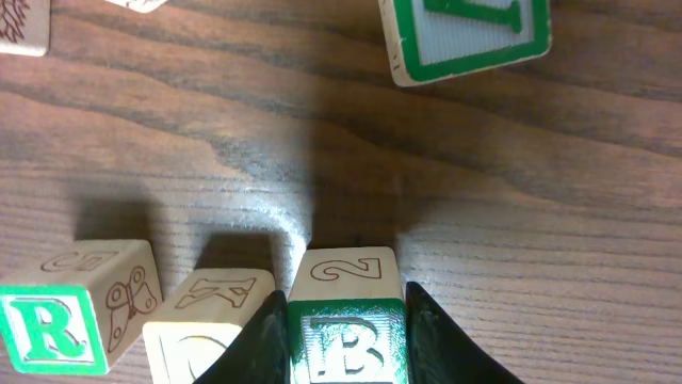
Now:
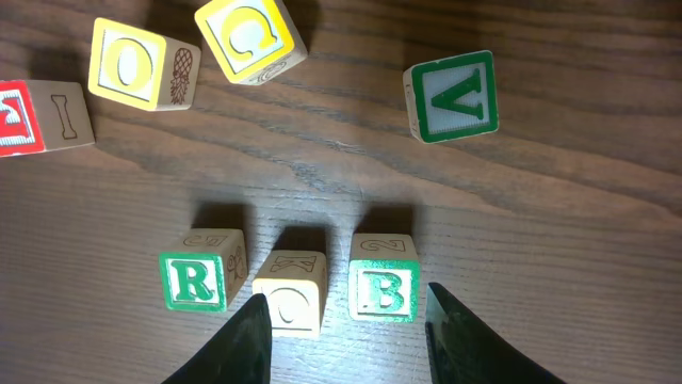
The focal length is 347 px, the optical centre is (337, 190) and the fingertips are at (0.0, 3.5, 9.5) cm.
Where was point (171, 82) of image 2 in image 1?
out of view
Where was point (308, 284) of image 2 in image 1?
[231, 329]
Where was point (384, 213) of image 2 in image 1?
[355, 211]
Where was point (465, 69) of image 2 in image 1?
out of view
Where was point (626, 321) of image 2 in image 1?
out of view
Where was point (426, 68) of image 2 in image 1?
out of view
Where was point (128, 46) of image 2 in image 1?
out of view
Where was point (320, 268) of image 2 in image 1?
[258, 298]
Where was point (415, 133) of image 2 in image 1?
[397, 75]
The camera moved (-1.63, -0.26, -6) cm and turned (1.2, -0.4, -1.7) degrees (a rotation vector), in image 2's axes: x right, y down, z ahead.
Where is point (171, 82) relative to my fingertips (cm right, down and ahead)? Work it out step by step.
Same point in image 1: out of view, so can't triangulate
Depth by eye ≈ 14.3 cm
Right of the camera = (x − centre x) × depth / focal length = (171 − 337) × 14.3 / 347 = -6.8 cm
Down from the camera = (y − centre y) × depth / focal length = (82 − 190) × 14.3 / 347 = -4.5 cm
From the fingertips = (right, down, depth) − fingertips = (-6.8, -4.5, 14.3) − (0.0, 3.5, 9.5) = (-6.8, -8.0, 4.8) cm
Between the fingers? no
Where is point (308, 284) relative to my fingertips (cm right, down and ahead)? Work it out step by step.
Same point in image 1: (231, 329)
Lens distortion: small
With the camera's turn undone = (231, 329) rotated by (-1.2, 0.4, 1.7) degrees = (229, 334)
Parallax in x = 229 − 308 = -79 px
Pixels from centre = 229 − 337 = -108 px
Depth = (focal length × move right − pixels from centre × move ahead) / parallax = (347 × (-1.63) − (-108) × (-6)) / (-79) = (-565.61 − 648) / (-79) = -1213.61 / (-79) = 15.4 cm
Right of the camera = (x − centre x) × depth / focal length = (308 − 337) × 15.4 / 347 = -1.3 cm
Down from the camera = (y − centre y) × depth / focal length = (284 − 190) × 15.4 / 347 = 4.2 cm
From the fingertips = (right, down, depth) − fingertips = (-1.3, 4.2, 15.4) − (0.0, 3.5, 9.5) = (-1.3, 0.7, 5.9) cm
Between the fingers? no
